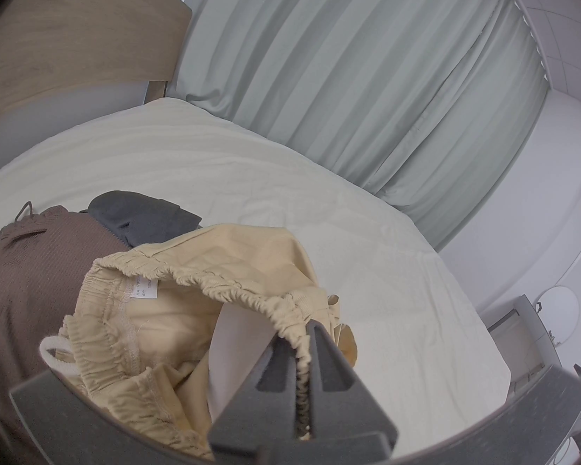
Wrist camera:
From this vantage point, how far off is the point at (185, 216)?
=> 23.1 cm
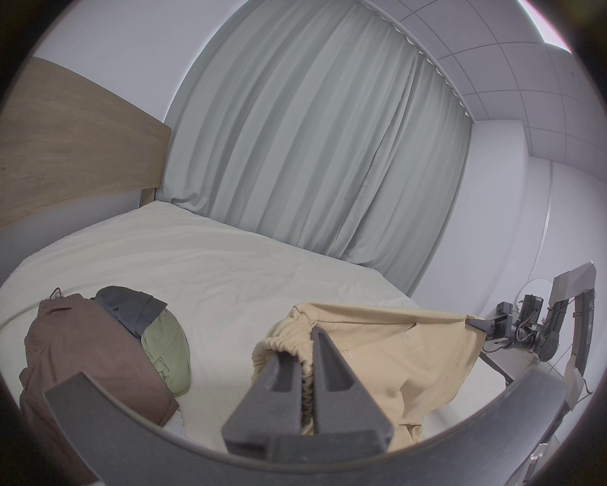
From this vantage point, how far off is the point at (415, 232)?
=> 152.9 cm
